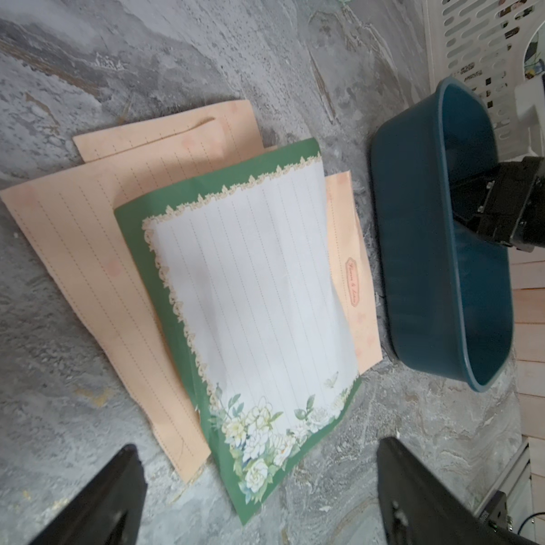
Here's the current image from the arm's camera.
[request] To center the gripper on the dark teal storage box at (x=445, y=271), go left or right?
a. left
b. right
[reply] b. right
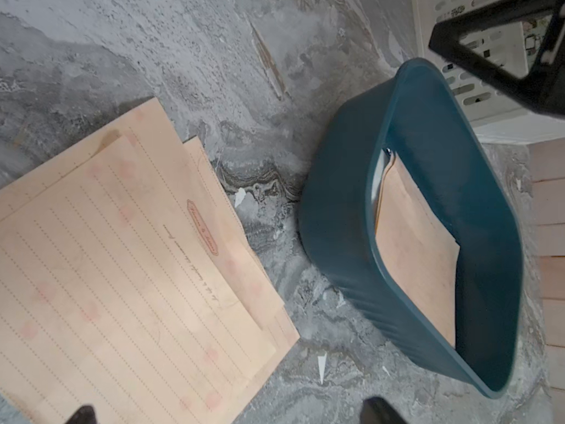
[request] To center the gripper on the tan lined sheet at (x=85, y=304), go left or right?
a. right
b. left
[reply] b. left
